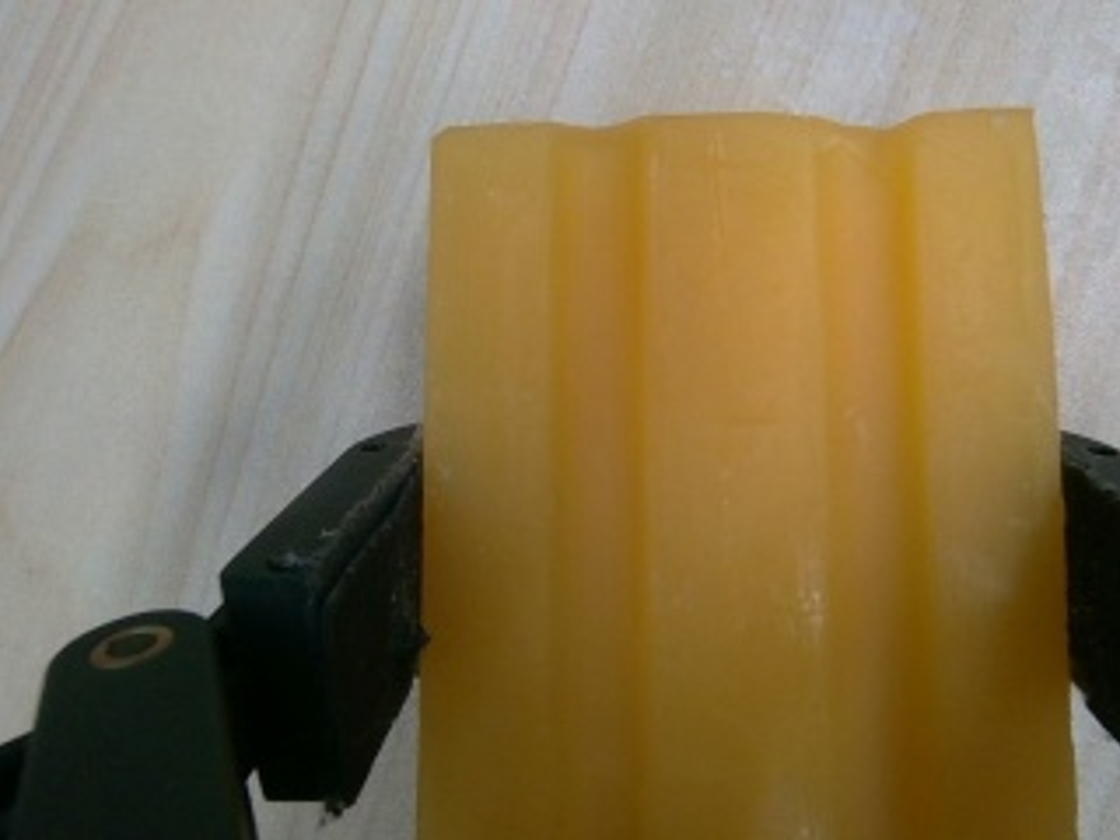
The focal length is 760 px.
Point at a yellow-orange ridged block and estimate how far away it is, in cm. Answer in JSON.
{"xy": [747, 561], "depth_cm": 7.4}
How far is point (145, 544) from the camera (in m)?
0.117
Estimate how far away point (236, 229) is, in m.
0.122
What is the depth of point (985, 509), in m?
0.076
